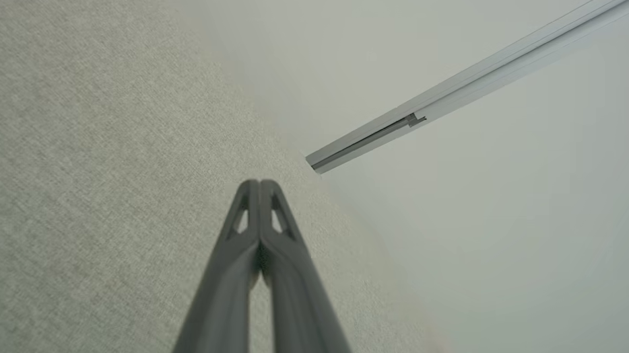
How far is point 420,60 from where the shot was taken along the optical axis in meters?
0.659

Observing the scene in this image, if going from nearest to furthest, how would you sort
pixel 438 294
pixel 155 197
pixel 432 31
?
pixel 155 197 → pixel 432 31 → pixel 438 294

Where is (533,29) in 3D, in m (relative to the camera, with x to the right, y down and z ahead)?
(0.385, -0.261, 0.619)

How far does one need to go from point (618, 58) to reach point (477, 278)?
603 millimetres

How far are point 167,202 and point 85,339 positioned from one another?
91 mm

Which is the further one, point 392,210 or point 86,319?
point 392,210

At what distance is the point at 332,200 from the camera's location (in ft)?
1.536

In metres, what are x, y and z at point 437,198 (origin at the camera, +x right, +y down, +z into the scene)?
(0.291, 0.053, 0.839)

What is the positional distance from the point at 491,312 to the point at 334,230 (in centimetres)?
86.3

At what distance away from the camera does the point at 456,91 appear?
69.1cm

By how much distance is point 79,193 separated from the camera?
156 millimetres

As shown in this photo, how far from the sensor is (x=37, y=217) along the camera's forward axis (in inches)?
5.32

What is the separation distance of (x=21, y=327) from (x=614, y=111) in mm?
922

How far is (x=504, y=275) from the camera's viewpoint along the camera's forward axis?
0.953 metres

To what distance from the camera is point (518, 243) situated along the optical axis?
89.0 centimetres

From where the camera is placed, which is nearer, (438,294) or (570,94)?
(570,94)

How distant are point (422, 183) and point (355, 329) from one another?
0.540 m

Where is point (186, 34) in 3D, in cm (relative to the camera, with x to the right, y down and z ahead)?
(-13.9, -15.5, 33.8)

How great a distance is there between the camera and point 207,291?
6.5 cm

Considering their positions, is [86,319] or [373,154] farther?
[373,154]

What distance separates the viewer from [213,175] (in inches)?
10.14

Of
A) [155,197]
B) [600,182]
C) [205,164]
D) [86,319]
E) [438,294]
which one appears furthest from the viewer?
[438,294]

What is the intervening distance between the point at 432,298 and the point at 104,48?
1060mm
